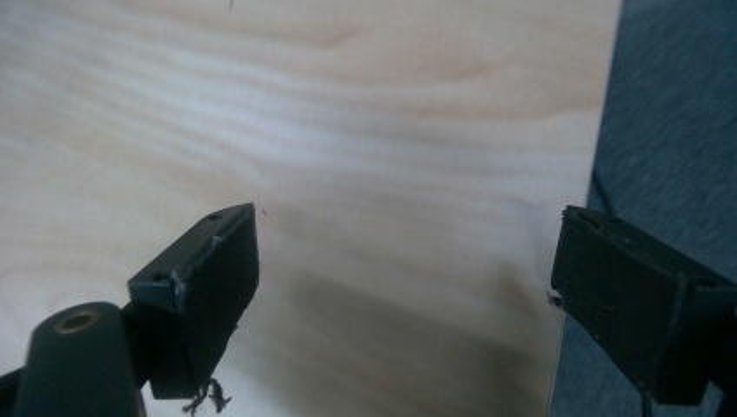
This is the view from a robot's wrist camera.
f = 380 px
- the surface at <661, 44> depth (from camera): 33 in
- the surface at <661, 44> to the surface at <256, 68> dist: 41 in
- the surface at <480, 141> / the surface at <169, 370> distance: 4 in
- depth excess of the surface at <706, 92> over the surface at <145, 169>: 26 in
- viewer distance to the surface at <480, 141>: 5 in
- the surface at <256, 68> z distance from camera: 6 in
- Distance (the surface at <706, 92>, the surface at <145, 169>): 42 in
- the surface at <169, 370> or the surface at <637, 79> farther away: the surface at <637, 79>
